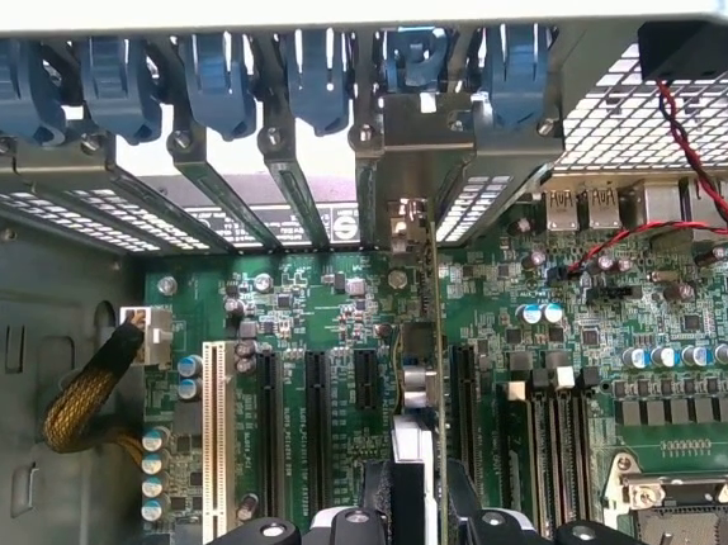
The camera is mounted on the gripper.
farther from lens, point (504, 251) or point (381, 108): point (504, 251)
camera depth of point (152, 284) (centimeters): 22
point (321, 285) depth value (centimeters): 22
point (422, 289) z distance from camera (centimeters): 21
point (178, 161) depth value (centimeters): 11
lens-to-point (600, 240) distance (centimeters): 22
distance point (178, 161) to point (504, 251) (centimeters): 15
